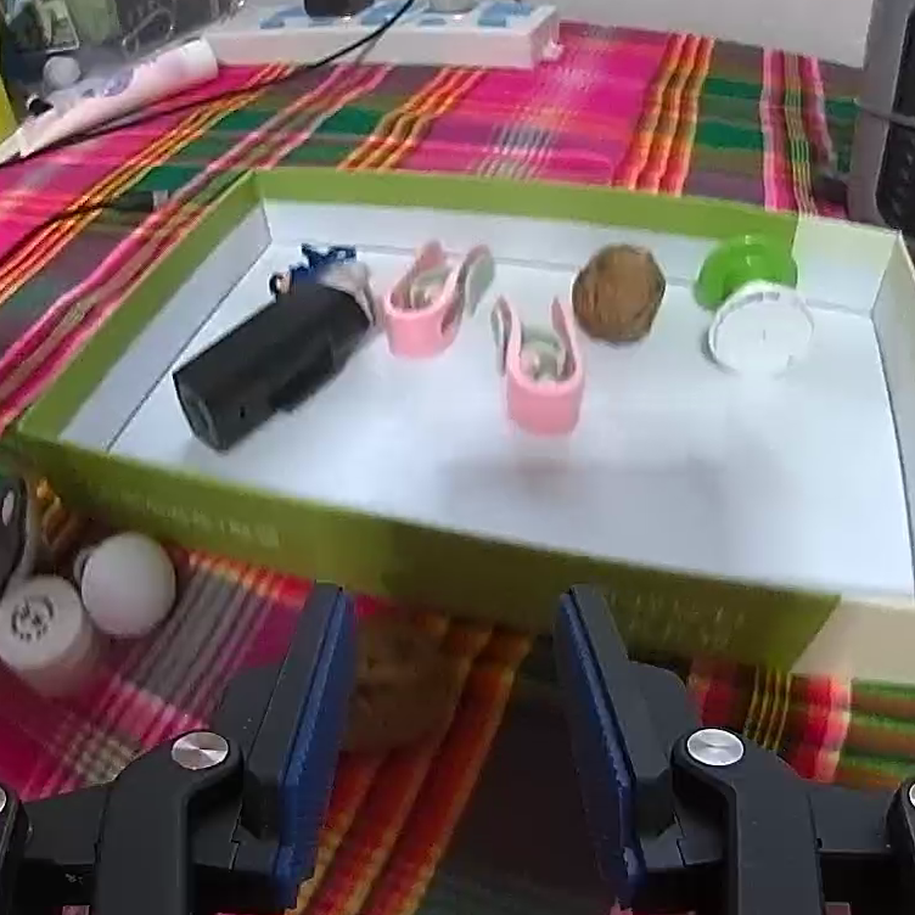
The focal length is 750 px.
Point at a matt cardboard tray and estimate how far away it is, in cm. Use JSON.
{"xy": [793, 522], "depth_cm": 18.2}
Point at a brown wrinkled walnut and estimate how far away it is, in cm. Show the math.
Location: (618, 291)
Edge pixels: (601, 341), (633, 246)
Size in the image = sqrt((633 - 601)^2 + (341 - 246)^2) = 100 px
Real size ≈ 3.1 cm
Depth = focal length * real size / size in the image = 750 * 3.1 / 100 = 23.2 cm
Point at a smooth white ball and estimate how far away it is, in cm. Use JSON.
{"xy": [124, 577], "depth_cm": 16.5}
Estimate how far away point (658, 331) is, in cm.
23.8
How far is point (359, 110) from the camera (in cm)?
39.2
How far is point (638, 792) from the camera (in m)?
0.071
